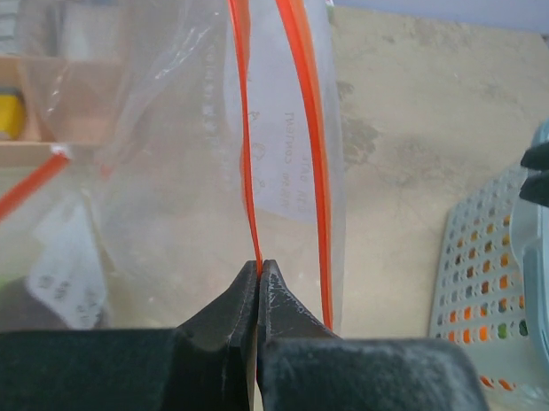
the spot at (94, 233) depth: 351 mm
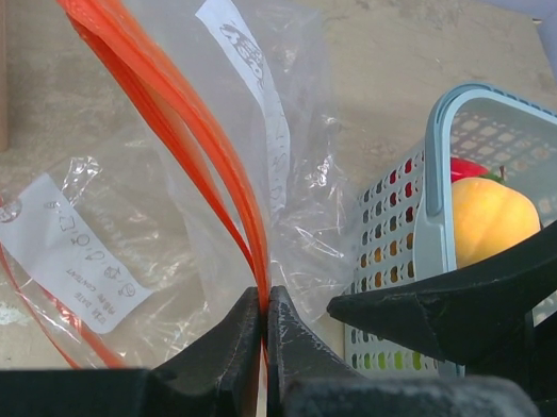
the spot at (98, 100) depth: 382 mm
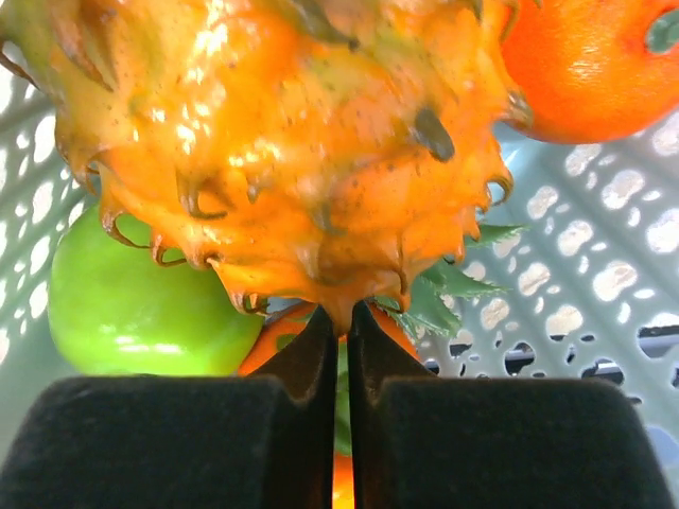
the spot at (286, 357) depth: 90 mm
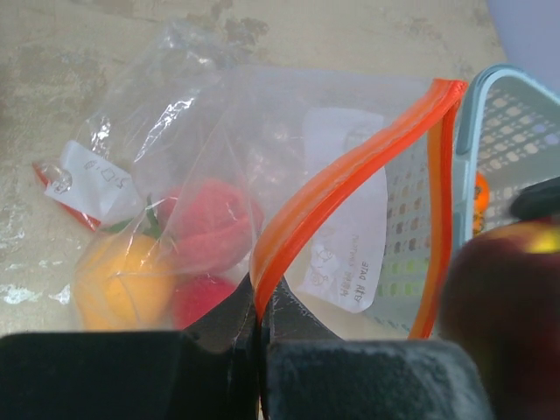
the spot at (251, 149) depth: 387 mm
